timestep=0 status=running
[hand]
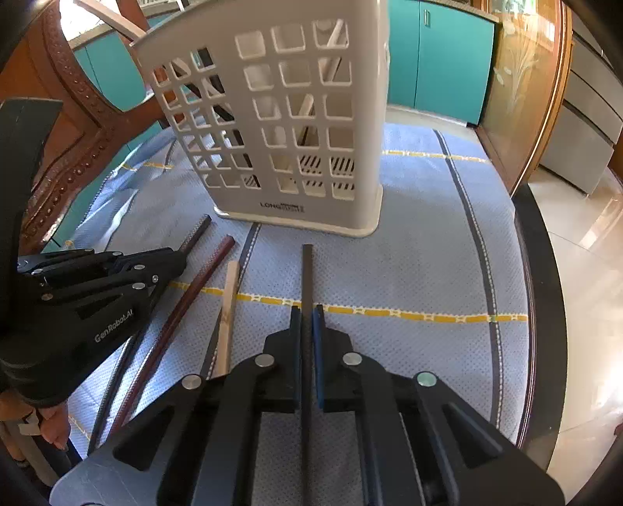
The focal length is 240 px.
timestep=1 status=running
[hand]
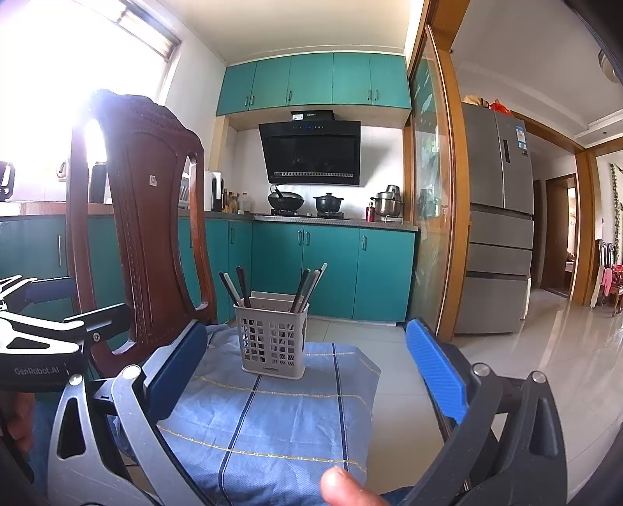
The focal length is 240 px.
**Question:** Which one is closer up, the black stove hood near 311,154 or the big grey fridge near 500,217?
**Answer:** Going with the big grey fridge.

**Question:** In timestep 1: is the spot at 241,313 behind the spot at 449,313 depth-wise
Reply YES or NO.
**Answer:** NO

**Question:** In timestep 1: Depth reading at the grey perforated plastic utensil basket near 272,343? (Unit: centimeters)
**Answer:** 44.6cm or so.

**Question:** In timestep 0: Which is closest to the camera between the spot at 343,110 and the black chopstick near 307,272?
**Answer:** The spot at 343,110 is the nearer one.

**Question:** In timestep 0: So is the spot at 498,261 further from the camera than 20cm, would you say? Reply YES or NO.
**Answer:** NO

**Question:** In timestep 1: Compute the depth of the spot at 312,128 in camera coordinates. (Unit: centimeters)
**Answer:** The depth is 184.9cm.

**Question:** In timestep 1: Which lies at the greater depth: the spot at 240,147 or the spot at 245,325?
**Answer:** The spot at 240,147 is further.

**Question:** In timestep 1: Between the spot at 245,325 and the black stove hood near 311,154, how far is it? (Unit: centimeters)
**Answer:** Best guess: 187.5cm.

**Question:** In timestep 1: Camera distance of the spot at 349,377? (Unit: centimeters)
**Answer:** The camera is 44.7cm from the spot at 349,377.

